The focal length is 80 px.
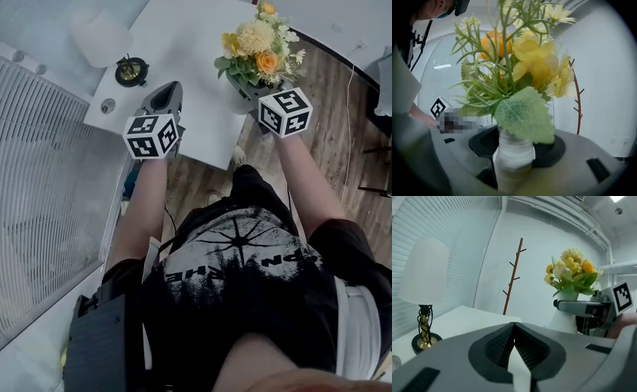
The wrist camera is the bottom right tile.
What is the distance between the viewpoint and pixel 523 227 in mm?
1349

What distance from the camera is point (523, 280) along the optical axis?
4.914 ft

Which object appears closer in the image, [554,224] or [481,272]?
[481,272]

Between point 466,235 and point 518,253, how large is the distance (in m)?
0.686

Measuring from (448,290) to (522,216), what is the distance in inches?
79.96

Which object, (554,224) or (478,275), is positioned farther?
(554,224)

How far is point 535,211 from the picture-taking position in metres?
1.320

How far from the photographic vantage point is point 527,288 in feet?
5.007

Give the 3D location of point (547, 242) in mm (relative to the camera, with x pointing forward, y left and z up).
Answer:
(1454, -739, 1112)

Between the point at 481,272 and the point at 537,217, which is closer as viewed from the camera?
the point at 481,272

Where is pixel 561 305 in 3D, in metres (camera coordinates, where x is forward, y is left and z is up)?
(0.186, -0.117, -0.031)

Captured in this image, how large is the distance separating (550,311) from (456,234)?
1897 mm

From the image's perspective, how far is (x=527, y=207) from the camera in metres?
1.288

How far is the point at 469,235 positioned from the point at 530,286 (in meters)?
1.275

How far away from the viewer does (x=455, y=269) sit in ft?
1.694

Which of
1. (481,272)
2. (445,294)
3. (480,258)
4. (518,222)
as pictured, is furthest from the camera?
(518,222)

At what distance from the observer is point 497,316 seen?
0.743 m

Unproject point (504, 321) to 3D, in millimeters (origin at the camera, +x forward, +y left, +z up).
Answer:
(673, 82, -233)

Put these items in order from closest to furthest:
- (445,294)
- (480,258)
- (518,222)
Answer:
(445,294)
(480,258)
(518,222)

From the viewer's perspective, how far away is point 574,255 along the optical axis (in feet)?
0.555

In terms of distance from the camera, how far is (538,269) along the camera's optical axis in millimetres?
1506

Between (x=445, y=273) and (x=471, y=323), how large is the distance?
1.238 feet

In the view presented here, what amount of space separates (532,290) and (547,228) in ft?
4.822
